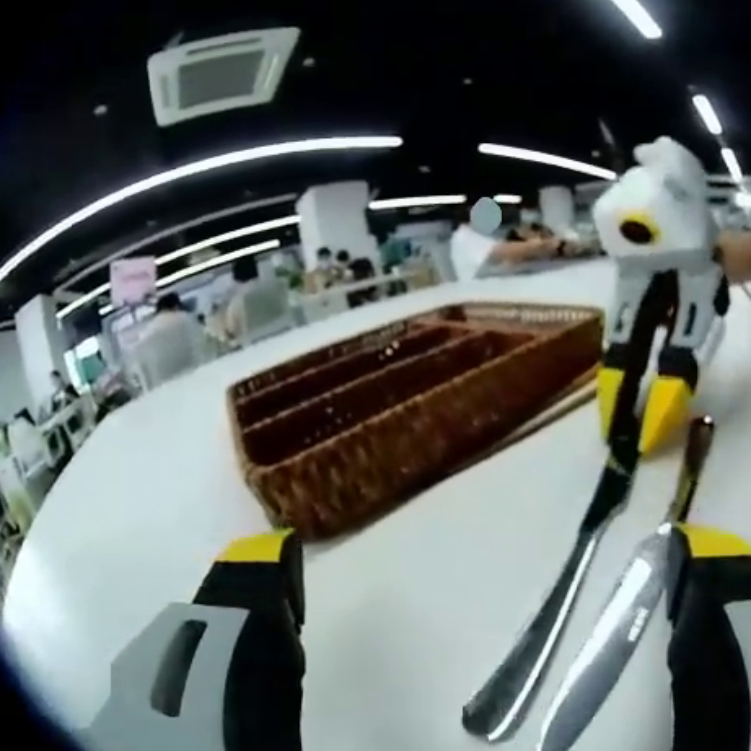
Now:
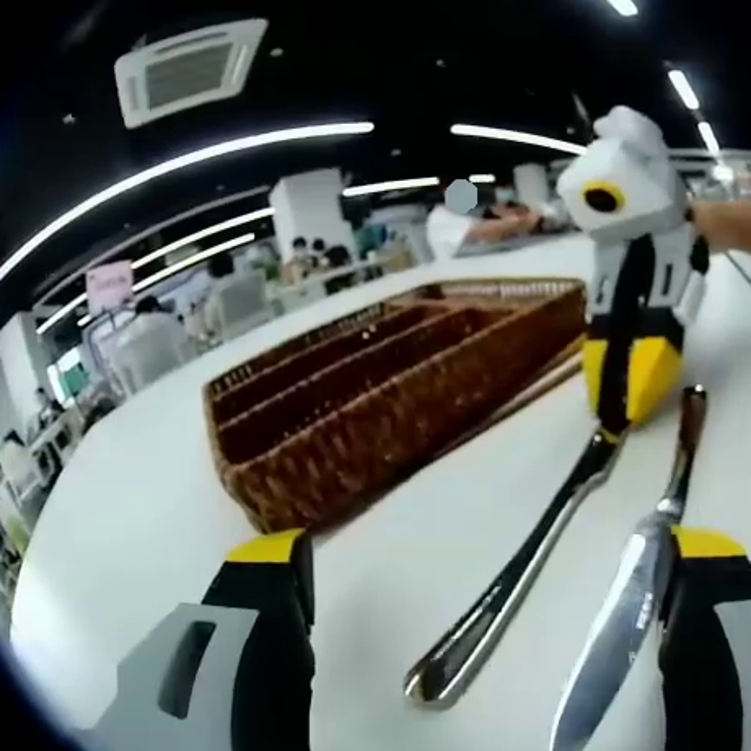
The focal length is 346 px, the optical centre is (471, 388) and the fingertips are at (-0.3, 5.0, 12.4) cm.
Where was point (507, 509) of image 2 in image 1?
[519, 532]
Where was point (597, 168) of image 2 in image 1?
[635, 200]
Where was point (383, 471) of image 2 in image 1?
[399, 483]
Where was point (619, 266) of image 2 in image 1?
[641, 296]
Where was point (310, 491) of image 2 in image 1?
[331, 497]
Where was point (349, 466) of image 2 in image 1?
[368, 476]
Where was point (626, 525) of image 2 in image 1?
[627, 548]
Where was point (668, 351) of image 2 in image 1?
[684, 388]
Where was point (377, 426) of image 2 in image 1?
[396, 439]
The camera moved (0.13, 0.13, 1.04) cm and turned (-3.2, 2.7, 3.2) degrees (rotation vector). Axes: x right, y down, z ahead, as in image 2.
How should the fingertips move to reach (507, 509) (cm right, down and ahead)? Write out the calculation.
Match in image 1: (519, 532)
Lens distortion: small
Without the rotation = (519, 532) rotated by (3.2, -2.7, -3.2) degrees = (509, 507)
Disparity in x = 509 - 507 = 2 px, too small to triangulate
Depth by eye ≈ 15.7 cm
Right of the camera ≈ 1.7 cm
Down from the camera ≈ 5.7 cm
From the fingertips = (right, down, depth) - fingertips = (1.7, 5.7, 15.7) - (-0.3, 5.0, 12.4) = (2.0, 0.7, 3.3) cm
Would the fingertips close on that exact spot? no
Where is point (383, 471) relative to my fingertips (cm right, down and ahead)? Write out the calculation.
Match in image 1: (399, 483)
Lens distortion: small
Without the rotation = (399, 483) rotated by (3.2, -2.7, -3.2) degrees = (388, 468)
Disparity in x = 388 - 383 = 5 px, too small to triangulate
Depth by eye ≈ 18.7 cm
Right of the camera ≈ -4.9 cm
Down from the camera ≈ 4.7 cm
From the fingertips = (right, down, depth) - fingertips = (-4.9, 4.7, 18.7) - (-0.3, 5.0, 12.4) = (-4.6, -0.3, 6.3) cm
Would the fingertips close on that exact spot? no
